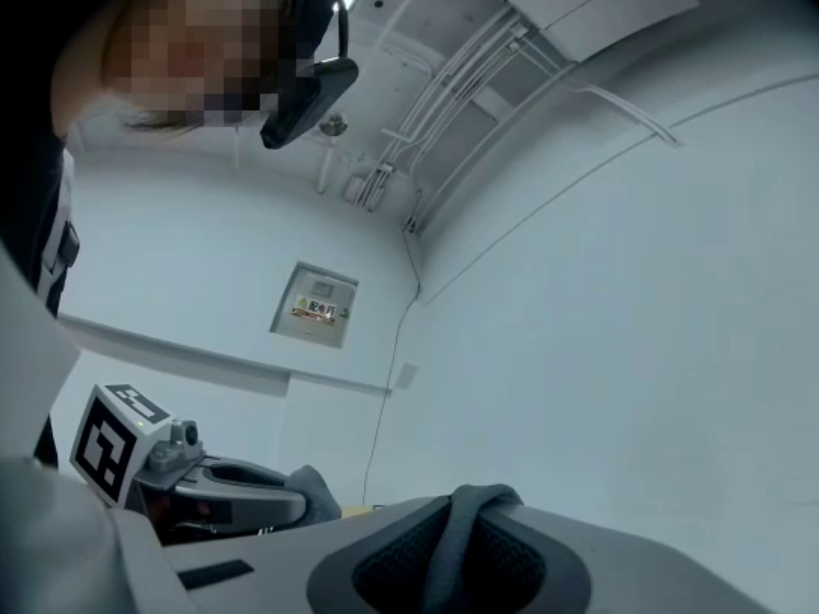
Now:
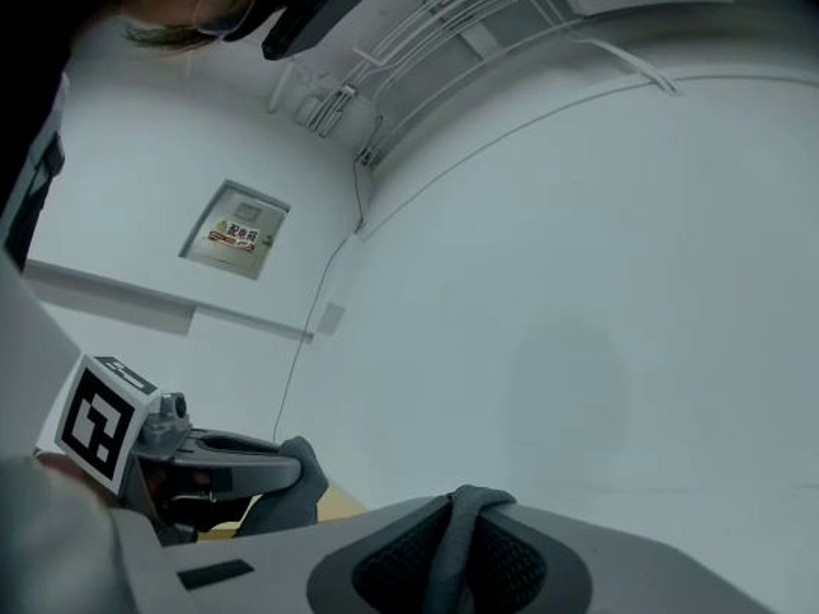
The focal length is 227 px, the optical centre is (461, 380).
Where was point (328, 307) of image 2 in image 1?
[404, 367]
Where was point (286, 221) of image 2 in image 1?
[356, 294]
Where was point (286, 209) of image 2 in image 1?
[355, 284]
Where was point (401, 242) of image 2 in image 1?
[461, 312]
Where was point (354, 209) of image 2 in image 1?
[411, 275]
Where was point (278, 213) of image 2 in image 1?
[349, 288]
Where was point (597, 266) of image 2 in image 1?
[621, 344]
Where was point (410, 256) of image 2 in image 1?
[472, 326]
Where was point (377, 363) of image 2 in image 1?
[455, 416]
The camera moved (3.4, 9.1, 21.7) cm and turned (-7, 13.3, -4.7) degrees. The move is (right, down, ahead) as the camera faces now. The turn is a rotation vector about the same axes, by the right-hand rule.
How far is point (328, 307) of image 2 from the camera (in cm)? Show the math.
In image 1: (404, 367)
Lens distortion: too large to triangulate
Estimated depth ≈ 111.6 cm
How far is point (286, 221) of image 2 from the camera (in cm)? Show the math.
In image 1: (356, 294)
Lens distortion: too large to triangulate
Estimated depth ≈ 99.4 cm
